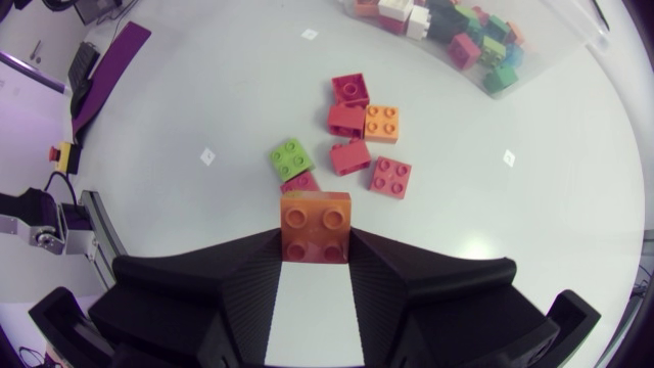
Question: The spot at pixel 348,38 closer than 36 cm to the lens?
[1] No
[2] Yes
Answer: 2

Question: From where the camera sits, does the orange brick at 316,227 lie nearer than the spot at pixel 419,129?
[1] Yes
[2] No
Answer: 1

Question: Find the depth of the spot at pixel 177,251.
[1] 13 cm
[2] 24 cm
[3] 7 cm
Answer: 2

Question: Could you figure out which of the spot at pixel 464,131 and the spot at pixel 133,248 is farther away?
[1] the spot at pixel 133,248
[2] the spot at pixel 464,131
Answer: 1

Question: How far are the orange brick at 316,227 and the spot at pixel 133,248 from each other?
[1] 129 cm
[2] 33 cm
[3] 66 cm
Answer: 2

